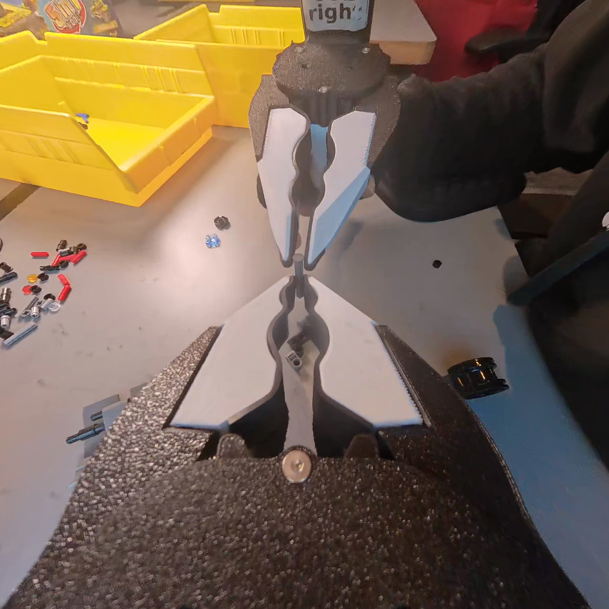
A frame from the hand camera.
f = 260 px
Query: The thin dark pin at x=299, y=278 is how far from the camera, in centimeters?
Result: 13.9 cm
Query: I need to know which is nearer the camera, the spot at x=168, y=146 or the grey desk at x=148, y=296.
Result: The grey desk at x=148, y=296
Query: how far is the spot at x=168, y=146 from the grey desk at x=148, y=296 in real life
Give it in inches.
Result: 7.6 in
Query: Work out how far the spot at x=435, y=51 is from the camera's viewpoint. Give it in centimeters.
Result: 73.8 cm
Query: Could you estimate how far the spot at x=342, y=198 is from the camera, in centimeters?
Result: 13.6 cm
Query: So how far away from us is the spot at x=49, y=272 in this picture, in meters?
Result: 0.258 m
